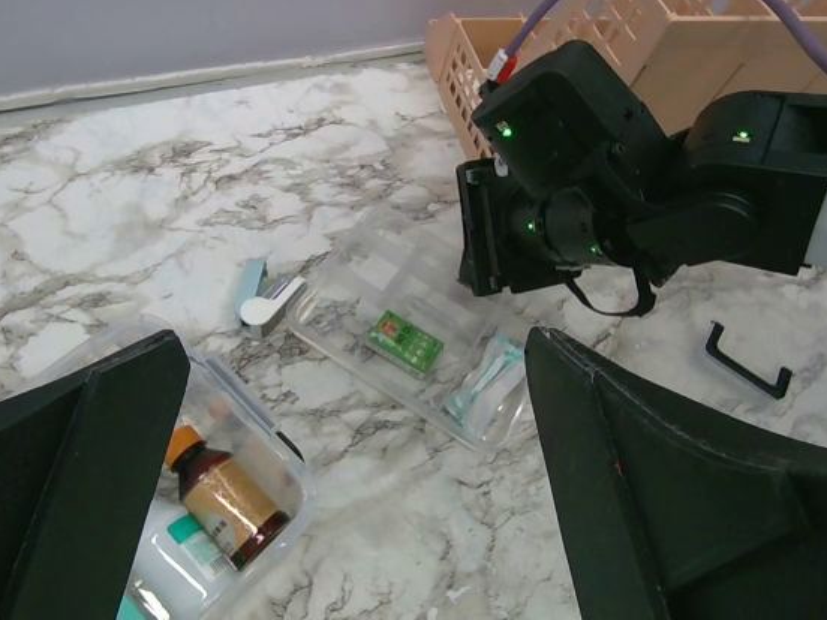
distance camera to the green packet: 0.483 metres.
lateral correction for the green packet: Right.
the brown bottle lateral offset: Left: 0.096 metres.
